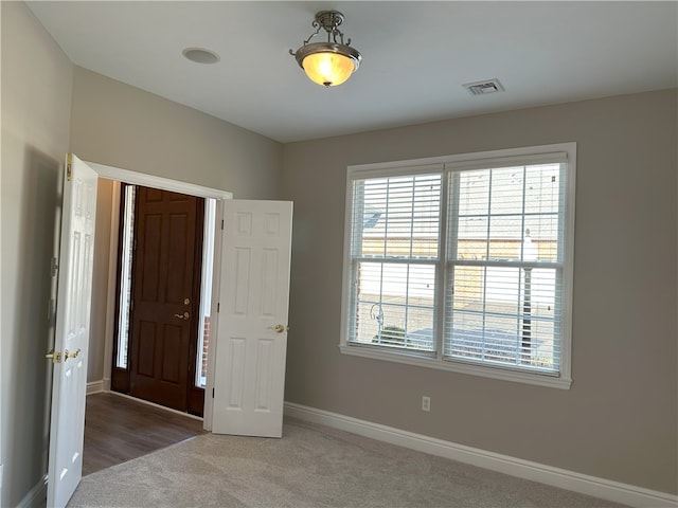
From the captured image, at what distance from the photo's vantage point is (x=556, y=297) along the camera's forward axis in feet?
11.1

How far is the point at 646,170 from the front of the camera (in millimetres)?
3109

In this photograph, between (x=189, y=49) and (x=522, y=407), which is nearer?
(x=189, y=49)

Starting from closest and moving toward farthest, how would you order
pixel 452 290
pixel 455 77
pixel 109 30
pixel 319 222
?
pixel 109 30 < pixel 455 77 < pixel 452 290 < pixel 319 222

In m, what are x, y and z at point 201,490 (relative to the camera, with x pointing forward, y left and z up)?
(3.03, 0.86, -1.49)

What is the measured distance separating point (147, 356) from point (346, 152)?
2.88m

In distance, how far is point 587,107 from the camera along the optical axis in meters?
3.31

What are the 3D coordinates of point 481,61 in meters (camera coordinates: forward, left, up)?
(2.78, -0.82, 1.11)

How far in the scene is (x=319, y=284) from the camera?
4496 mm

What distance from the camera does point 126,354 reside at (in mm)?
5137

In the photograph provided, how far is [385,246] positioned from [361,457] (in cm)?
171

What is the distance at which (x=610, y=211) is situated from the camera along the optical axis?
3.22m

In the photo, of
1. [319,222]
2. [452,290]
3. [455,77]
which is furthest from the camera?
[319,222]

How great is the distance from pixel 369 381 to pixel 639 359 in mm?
2031

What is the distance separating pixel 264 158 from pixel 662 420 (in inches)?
146

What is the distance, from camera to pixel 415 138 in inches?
158

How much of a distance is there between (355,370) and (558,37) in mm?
2953

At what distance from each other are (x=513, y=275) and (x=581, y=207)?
65 cm

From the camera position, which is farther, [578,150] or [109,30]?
[578,150]

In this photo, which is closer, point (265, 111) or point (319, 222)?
point (265, 111)

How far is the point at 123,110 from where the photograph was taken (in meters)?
3.31

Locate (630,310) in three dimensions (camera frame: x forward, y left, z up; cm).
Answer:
(312, -190, -37)

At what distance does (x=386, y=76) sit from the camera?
10.00 ft
